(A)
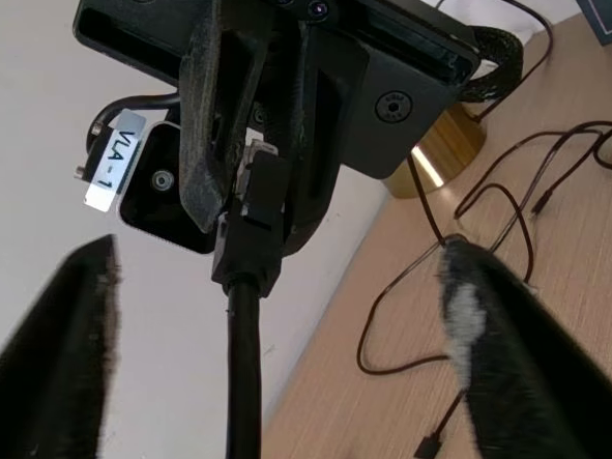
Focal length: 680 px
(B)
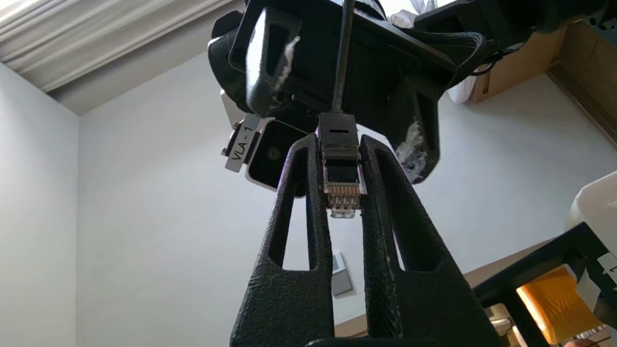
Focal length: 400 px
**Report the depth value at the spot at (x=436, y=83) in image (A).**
The z-distance from the camera to the spot at (x=436, y=83) in image (A) is 19.9 centimetres.

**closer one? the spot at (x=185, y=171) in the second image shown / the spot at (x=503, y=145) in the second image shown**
In the comparison between the spot at (x=185, y=171) in the second image shown and the spot at (x=503, y=145) in the second image shown, the closer to the camera is the spot at (x=503, y=145) in the second image shown.

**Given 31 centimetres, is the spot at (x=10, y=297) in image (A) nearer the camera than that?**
No.

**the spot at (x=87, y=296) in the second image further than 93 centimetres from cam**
Yes.

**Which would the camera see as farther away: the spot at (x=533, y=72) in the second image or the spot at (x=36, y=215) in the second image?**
Of the spot at (x=533, y=72) in the second image and the spot at (x=36, y=215) in the second image, the more distant from the viewpoint is the spot at (x=36, y=215) in the second image.

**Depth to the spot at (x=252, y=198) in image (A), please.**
Along the camera's viewing axis, the spot at (x=252, y=198) in image (A) is 13.9 centimetres out.

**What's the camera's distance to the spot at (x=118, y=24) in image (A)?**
The picture puts the spot at (x=118, y=24) in image (A) at a depth of 19.1 centimetres.

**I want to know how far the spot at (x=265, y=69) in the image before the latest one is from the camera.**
The depth at the spot at (x=265, y=69) in the image before the latest one is 16.5 centimetres.

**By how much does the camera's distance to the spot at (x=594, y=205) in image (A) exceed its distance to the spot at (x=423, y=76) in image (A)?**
Taking the spot at (x=423, y=76) in image (A) as the reference, the spot at (x=594, y=205) in image (A) is farther away by 33.8 centimetres.

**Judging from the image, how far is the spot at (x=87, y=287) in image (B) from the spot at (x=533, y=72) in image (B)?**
The spot at (x=87, y=287) in image (B) and the spot at (x=533, y=72) in image (B) sit about 247.5 centimetres from each other.

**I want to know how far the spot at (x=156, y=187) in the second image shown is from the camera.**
The camera is separated from the spot at (x=156, y=187) in the second image shown by 230.0 centimetres.

